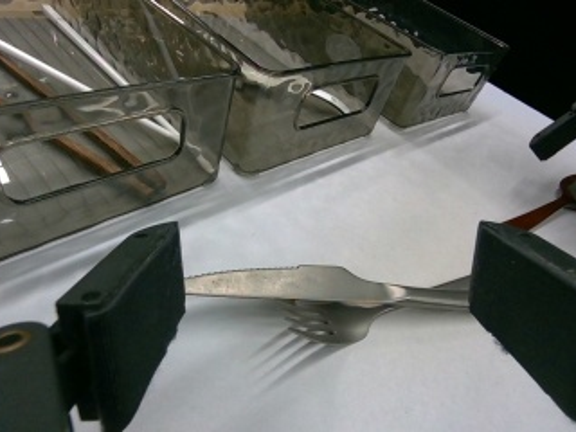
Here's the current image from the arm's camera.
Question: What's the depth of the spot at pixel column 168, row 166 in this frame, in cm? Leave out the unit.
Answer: 21.2

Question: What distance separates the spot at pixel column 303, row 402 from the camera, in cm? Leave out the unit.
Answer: 16.8

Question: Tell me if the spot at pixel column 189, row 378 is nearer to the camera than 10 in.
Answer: yes

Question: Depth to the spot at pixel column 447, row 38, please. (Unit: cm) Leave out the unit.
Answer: 44.5

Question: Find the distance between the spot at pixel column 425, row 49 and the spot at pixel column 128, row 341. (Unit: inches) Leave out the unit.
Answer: 13.2

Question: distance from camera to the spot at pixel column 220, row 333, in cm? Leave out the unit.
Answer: 18.0

